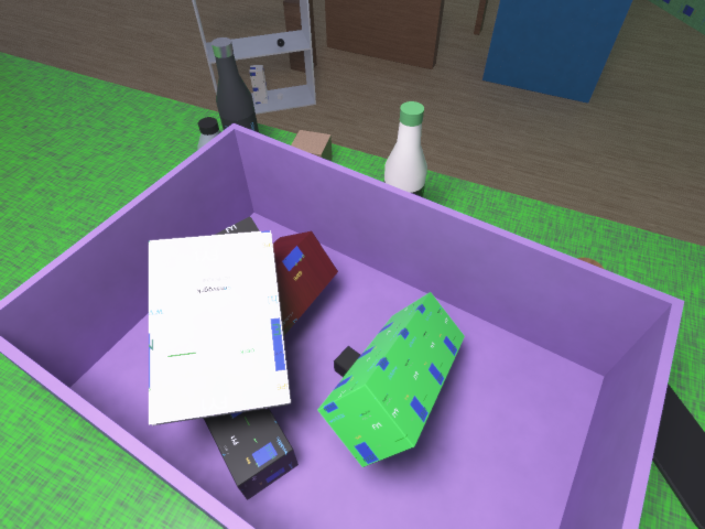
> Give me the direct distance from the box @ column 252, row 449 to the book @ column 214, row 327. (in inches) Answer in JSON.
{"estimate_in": 5.3}
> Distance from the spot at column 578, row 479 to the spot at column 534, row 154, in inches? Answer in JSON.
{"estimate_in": 83.2}
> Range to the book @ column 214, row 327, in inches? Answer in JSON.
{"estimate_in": 19.3}
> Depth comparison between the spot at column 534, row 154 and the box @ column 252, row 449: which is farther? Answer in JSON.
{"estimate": "spot at column 534, row 154"}
